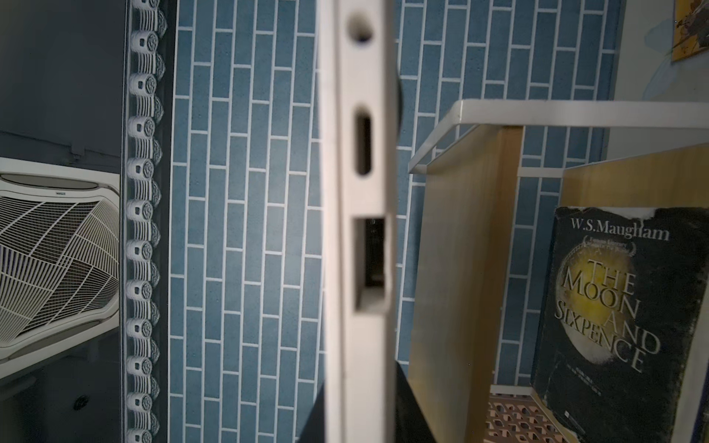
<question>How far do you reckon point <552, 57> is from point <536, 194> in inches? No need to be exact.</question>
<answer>The real-world distance between point <552, 57> and point <536, 194> is approximately 10 in.</answer>
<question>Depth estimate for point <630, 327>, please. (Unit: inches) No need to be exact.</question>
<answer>As far as I can tell, point <630, 327> is 8 in from the camera.</answer>
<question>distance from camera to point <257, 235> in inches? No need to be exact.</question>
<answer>In camera coordinates, point <257, 235> has a depth of 21 in.</answer>
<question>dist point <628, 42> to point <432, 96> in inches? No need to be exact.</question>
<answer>The distance separating point <628, 42> and point <432, 96> is roughly 14 in.</answer>
